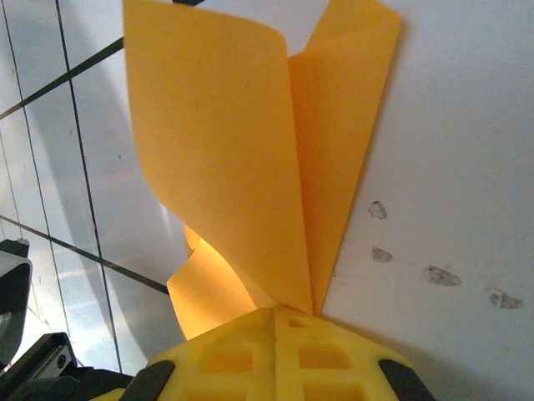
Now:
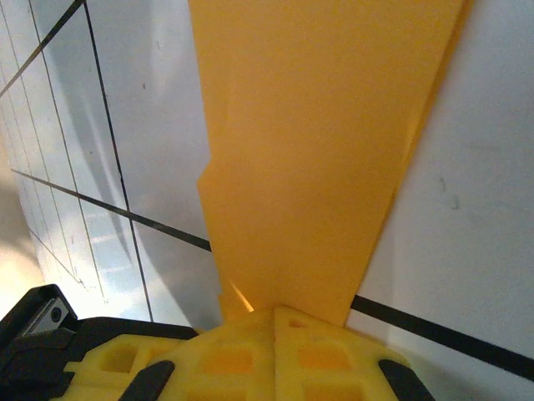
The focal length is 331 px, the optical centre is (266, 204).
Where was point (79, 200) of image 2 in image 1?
[51, 243]
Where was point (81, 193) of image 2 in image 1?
[53, 236]
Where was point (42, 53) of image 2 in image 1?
[23, 108]
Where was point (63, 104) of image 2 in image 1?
[41, 156]
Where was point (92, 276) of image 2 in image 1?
[58, 317]
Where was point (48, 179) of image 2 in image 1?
[19, 220]
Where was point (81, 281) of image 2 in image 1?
[46, 322]
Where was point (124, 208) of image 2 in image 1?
[96, 254]
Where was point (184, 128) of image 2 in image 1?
[153, 195]
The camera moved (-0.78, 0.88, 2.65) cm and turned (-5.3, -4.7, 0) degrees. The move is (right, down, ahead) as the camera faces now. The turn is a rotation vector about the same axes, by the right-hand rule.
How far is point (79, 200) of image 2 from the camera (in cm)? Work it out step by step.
Match in image 1: (51, 243)
Lens distortion: small
With the camera's turn undone = (51, 243) rotated by (5.3, 4.7, 0) degrees = (89, 211)
Disparity in y = 211 − 200 = 11 px
Pixels from centre = 211 − 204 = 7 px
Depth = (focal length × move down − pixels from centre × move ahead) / disparity = (331 × 0.88 − 7 × 2.65) / 11 = (291.28 − 18.55) / 11 = 272.73 / 11 = 24.8 cm
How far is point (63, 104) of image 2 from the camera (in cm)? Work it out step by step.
Match in image 1: (41, 156)
Lens distortion: small
With the camera's turn undone = (41, 156) rotated by (5.3, 4.7, 0) degrees = (75, 127)
Disparity in y = 127 − 104 = 23 px
Pixels from centre = 127 − 204 = -77 px
Depth = (focal length × move down − pixels from centre × move ahead) / disparity = (331 × 0.88 − (-77) × 2.65) / 23 = (291.28 − (-204.05)) / 23 = 495.33 / 23 = 21.5 cm
